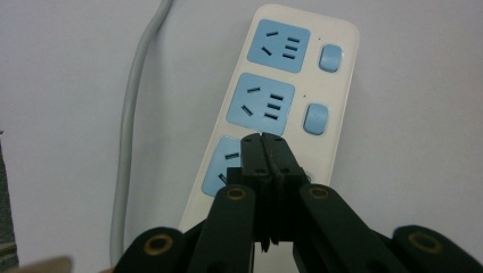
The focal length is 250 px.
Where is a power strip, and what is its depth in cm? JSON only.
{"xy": [286, 99], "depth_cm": 14.8}
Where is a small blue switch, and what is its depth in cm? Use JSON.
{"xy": [317, 110], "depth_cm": 14.5}
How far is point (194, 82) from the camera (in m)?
0.187
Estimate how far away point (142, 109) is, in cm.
18.2
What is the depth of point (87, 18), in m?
0.205
